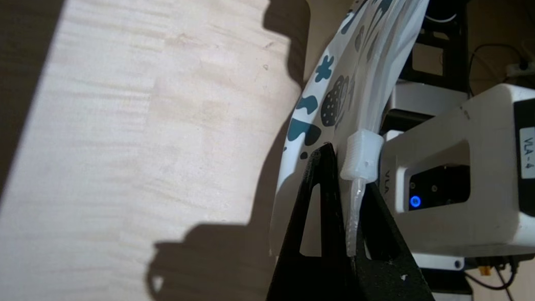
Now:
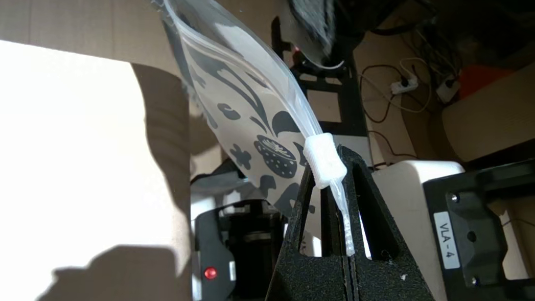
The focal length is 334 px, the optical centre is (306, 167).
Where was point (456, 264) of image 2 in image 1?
[534, 174]
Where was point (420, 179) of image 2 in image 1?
[512, 99]
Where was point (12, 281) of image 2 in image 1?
[180, 120]
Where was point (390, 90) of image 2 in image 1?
[504, 72]
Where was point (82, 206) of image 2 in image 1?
[226, 80]
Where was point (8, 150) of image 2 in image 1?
[186, 32]
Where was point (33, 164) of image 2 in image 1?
[199, 45]
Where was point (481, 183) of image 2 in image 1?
out of view
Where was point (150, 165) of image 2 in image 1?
[276, 61]
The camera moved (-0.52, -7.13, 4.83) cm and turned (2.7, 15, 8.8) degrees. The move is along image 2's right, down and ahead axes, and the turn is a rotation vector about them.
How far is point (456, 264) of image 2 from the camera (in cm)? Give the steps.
Same point in image 1: (534, 174)
Lens distortion: small
With the camera's turn undone = (534, 174) rotated by (-2.7, -15, -8.8) degrees = (423, 163)
Shift in y = 163 - 264 = -101 px
Pixels from centre = 163 - 167 = -4 px
Depth = (focal length * move down - pixels from centre * move ahead) / shift = (334 * (-7.13) - (-4) * 4.83) / (-101) = (-2381.42 - (-19.32)) / (-101) = -2362.1 / (-101) = 23.4 cm
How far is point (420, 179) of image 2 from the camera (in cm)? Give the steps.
Same point in image 1: (512, 99)
Lens distortion: small
With the camera's turn undone = (512, 99) rotated by (-2.7, -15, -8.8) degrees = (395, 101)
Shift in y = 101 - 179 = -78 px
Pixels from centre = 101 - 167 = -66 px
Depth = (focal length * move down - pixels from centre * move ahead) / shift = (334 * (-7.13) - (-66) * 4.83) / (-78) = (-2381.42 - (-318.78)) / (-78) = -2062.64 / (-78) = 26.4 cm
